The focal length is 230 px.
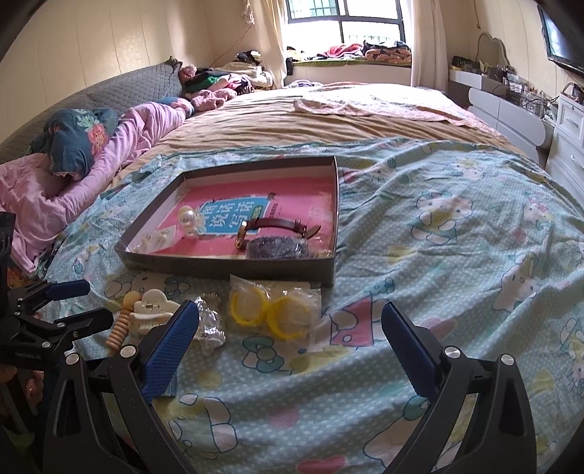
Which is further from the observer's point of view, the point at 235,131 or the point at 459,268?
the point at 235,131

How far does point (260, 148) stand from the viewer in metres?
0.536

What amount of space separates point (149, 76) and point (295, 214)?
213.2 centimetres

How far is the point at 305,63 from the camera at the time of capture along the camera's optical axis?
221.2cm

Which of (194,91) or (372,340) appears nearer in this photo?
(372,340)

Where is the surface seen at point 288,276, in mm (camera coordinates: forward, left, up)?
(216, 3, -37)

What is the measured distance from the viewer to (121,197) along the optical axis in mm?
500

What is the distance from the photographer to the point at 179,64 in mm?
1568

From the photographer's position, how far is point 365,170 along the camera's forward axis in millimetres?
358

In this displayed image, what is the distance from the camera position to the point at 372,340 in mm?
167

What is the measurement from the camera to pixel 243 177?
0.407m

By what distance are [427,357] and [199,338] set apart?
0.171m

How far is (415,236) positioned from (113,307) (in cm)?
39.3

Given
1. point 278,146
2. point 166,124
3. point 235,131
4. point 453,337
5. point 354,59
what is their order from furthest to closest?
point 354,59, point 166,124, point 235,131, point 278,146, point 453,337

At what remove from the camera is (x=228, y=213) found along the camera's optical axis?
0.331 m

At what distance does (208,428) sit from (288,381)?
78 millimetres

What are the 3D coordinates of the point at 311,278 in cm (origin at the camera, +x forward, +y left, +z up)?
(21.5, -1.9, -3.9)

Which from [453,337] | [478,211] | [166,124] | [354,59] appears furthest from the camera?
[354,59]

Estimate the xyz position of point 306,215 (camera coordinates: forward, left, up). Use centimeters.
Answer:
(30.3, -1.9, 2.9)

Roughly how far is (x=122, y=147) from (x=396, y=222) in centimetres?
99.0

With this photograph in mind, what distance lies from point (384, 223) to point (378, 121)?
48.5 cm

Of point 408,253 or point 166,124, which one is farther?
point 166,124

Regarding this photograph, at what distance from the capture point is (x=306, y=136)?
0.566 m
